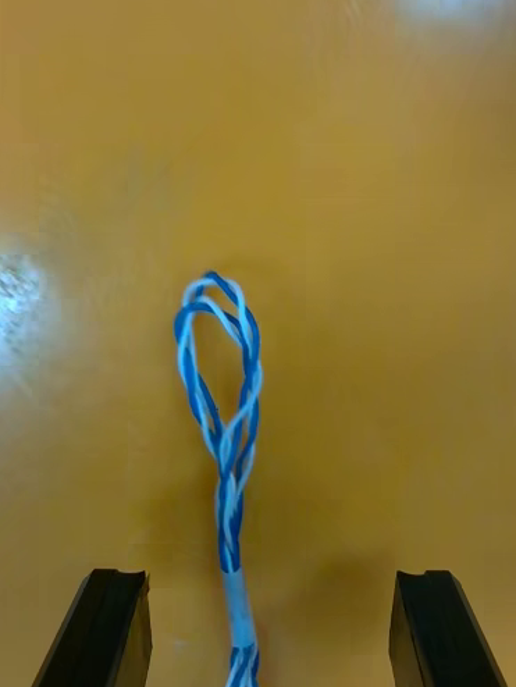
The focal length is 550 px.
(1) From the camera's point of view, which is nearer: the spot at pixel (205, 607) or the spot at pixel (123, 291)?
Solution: spot at pixel (123, 291)
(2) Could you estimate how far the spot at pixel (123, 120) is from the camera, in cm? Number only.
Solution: 9.3
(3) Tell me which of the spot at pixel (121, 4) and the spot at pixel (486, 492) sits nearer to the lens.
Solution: spot at pixel (121, 4)
